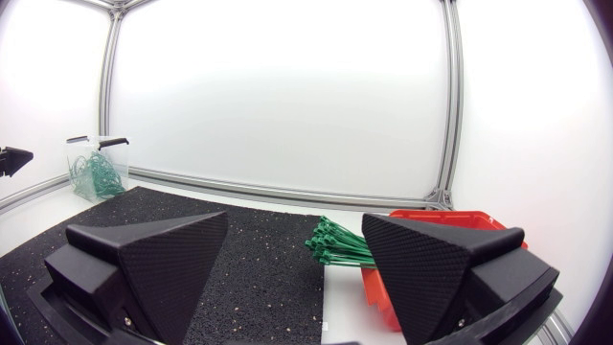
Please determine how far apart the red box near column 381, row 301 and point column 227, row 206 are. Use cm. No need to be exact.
44 cm

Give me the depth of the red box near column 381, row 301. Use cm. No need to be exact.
19 cm

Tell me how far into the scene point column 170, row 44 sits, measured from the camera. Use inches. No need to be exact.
24 in

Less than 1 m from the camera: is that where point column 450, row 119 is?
Yep

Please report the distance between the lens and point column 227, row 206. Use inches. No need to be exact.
21 in

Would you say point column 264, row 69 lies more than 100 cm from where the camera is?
Nope

